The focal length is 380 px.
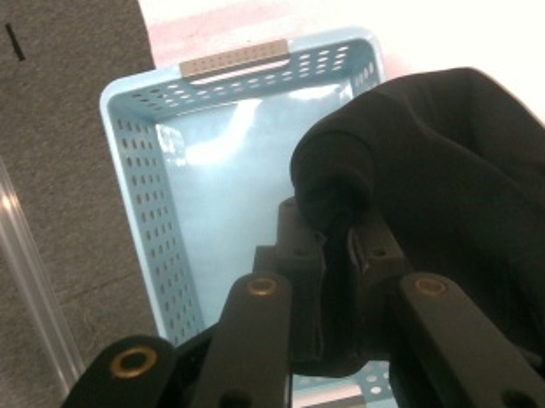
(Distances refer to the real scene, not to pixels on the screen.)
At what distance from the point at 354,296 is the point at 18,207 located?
116.9 cm

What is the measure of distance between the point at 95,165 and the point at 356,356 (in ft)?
3.504

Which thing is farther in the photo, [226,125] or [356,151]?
[226,125]

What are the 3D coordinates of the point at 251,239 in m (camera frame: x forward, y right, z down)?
(0.370, -0.020, 0.034)

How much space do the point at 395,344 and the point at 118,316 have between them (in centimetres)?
111.0

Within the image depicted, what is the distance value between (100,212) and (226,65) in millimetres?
876

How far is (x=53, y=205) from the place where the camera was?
1.034 meters

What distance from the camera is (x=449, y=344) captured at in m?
0.055

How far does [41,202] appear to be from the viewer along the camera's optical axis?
103.4 cm

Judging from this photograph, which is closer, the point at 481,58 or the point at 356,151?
the point at 356,151

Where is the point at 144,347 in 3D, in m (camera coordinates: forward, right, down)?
(0.061, -0.020, 0.023)

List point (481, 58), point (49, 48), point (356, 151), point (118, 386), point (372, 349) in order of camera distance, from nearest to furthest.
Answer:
point (118, 386), point (372, 349), point (356, 151), point (481, 58), point (49, 48)

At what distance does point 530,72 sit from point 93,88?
3.244 feet

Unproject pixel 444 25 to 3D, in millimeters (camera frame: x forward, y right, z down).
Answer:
(348, 161, -167)

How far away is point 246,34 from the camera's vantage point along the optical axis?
353 mm

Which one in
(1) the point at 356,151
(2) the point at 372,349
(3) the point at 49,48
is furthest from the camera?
(3) the point at 49,48

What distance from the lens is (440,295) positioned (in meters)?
0.068

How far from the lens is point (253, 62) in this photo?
0.277 metres

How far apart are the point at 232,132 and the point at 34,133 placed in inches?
35.21

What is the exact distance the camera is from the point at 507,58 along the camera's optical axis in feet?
1.146

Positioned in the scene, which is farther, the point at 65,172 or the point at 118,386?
the point at 65,172

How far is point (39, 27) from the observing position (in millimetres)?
1001

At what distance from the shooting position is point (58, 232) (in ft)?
3.408
